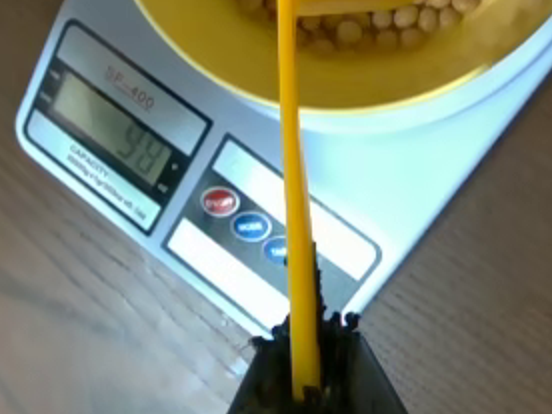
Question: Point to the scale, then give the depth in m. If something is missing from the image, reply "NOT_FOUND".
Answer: (461, 169), 0.20 m

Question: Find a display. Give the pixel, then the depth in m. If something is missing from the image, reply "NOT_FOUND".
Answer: (117, 129), 0.24 m

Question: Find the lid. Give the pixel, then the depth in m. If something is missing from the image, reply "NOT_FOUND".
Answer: NOT_FOUND

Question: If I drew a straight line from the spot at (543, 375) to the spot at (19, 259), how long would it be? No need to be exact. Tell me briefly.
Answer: Close to 0.22 m.

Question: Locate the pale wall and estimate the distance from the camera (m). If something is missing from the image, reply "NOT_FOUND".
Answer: NOT_FOUND

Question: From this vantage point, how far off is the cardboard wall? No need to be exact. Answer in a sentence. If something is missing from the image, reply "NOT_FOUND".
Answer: NOT_FOUND

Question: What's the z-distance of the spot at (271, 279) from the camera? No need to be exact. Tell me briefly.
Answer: Maybe 0.24 m.

